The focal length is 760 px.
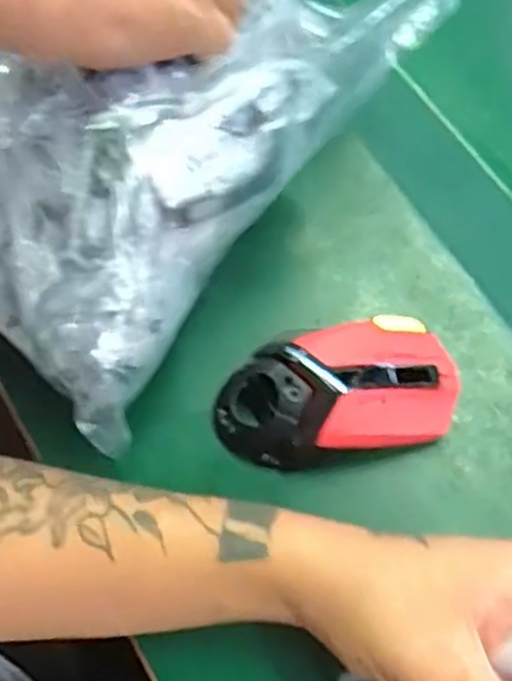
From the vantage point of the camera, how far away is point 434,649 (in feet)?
0.89

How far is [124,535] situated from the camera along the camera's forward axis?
1.033 feet

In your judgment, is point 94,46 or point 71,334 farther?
point 71,334

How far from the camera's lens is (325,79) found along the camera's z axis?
14.94 inches

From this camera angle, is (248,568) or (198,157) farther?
(198,157)

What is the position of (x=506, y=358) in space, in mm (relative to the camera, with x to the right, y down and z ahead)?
(130, 10, 393)

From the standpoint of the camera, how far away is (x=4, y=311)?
360 millimetres

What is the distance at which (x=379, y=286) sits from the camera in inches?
16.60

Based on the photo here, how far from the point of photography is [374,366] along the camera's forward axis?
0.37 metres

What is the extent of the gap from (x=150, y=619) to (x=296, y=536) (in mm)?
80

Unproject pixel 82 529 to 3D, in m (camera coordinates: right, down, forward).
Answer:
(-0.075, 0.082, 0.318)

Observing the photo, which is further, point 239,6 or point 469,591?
point 239,6

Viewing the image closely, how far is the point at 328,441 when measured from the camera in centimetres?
35.9

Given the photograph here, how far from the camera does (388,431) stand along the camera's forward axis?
361 millimetres

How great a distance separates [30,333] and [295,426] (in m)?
0.13

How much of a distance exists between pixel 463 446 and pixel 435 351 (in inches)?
2.00

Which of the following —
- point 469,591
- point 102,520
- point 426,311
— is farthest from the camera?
point 426,311

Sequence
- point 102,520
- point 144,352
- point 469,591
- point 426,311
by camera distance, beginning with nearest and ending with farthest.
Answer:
1. point 469,591
2. point 102,520
3. point 144,352
4. point 426,311

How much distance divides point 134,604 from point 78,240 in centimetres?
16.2

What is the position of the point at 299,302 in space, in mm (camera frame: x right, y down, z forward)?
(24, -20, 425)

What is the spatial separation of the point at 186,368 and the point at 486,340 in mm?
160

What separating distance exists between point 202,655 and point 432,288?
0.23m

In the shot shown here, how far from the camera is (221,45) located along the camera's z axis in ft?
1.15
